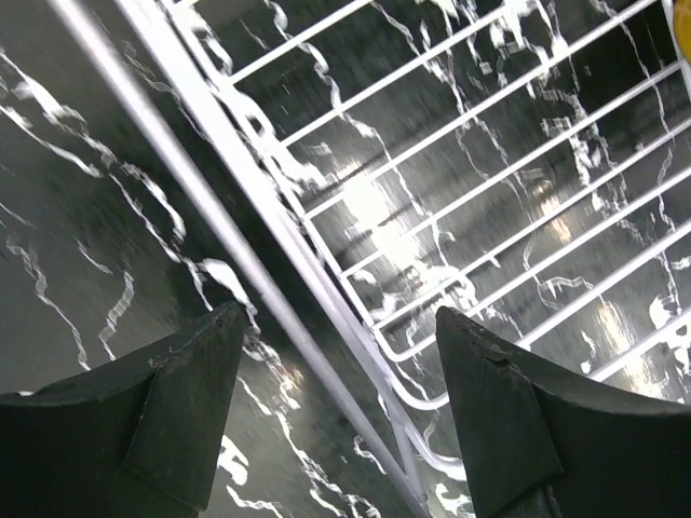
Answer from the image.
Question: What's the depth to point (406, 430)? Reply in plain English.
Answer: Point (406, 430) is at a depth of 22.8 centimeters.

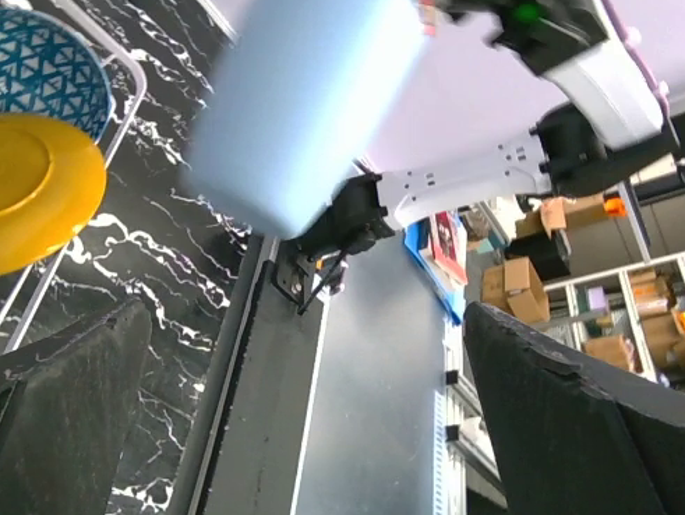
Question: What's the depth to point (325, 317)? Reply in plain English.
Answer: Point (325, 317) is at a depth of 77.0 centimeters.

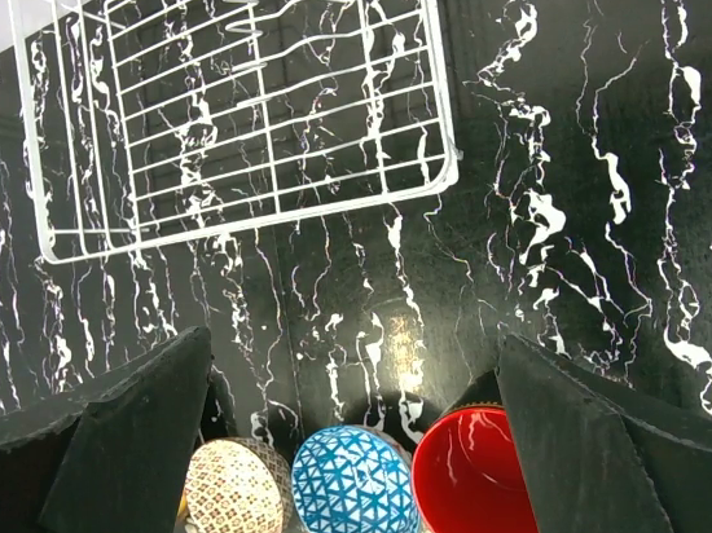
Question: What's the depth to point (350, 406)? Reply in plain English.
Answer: Point (350, 406) is at a depth of 47.3 centimeters.

